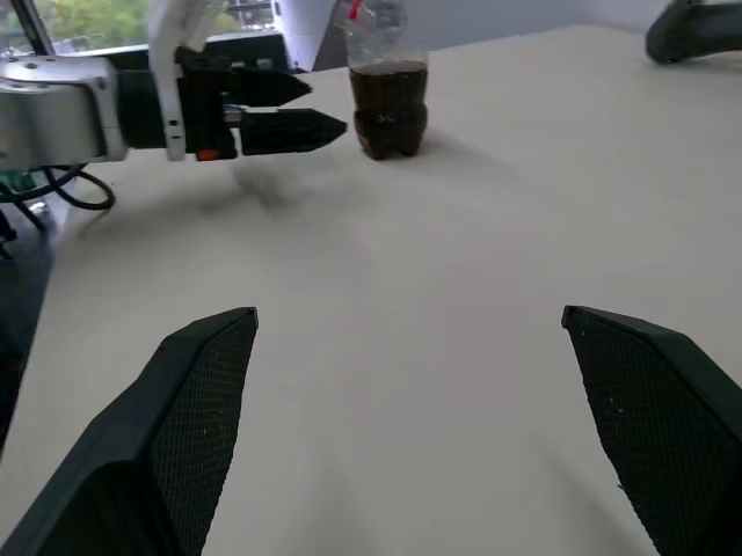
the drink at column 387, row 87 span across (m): 0.055
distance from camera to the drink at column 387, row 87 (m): 0.339
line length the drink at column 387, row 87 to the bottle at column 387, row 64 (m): 0.016
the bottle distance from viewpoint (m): 0.332
